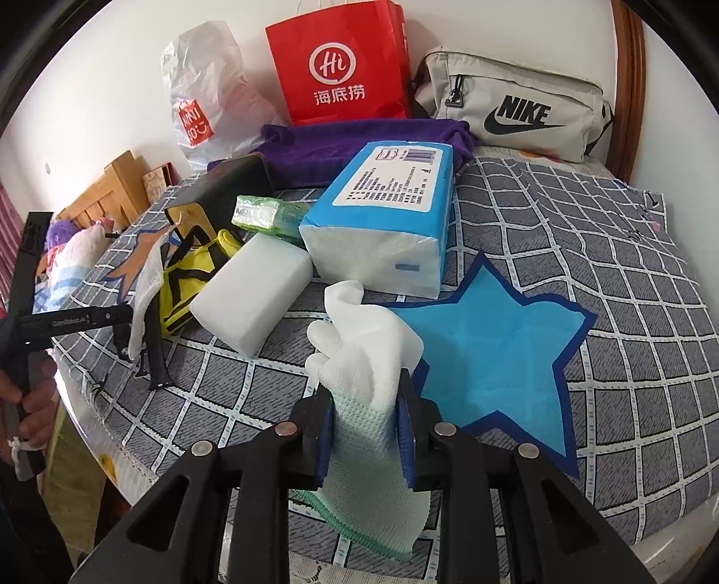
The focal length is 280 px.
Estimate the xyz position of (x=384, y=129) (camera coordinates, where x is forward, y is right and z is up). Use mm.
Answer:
(408, 33, 305)

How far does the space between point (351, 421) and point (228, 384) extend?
4.47 inches

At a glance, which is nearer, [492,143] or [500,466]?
[500,466]

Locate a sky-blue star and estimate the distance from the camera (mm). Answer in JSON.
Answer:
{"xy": [494, 355], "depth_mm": 146}

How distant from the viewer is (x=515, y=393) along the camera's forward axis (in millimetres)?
129

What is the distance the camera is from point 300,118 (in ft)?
1.455

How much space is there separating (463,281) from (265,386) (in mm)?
152

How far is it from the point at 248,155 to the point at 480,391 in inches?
13.78

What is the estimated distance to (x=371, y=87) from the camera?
366mm

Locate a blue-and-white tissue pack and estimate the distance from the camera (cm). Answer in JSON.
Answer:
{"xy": [387, 216], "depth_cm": 15.8}

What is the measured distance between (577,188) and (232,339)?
43.5cm

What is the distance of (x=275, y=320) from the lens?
0.175m

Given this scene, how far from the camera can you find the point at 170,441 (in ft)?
0.444

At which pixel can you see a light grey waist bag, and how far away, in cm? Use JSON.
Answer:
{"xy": [517, 108], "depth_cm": 30.7}

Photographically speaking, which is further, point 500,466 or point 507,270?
point 507,270

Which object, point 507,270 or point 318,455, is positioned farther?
point 507,270

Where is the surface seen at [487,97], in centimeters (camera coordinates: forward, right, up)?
(31.7, 19.4, 33.2)

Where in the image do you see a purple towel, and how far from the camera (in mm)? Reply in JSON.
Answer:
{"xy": [360, 139], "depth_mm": 420}

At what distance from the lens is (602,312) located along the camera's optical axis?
149mm

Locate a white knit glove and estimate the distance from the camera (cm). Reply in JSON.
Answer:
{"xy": [369, 360], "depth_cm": 10.7}

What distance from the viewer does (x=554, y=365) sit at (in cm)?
13.3

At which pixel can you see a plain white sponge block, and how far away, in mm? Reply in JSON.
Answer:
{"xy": [251, 297], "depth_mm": 164}

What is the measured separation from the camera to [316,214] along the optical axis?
171 mm
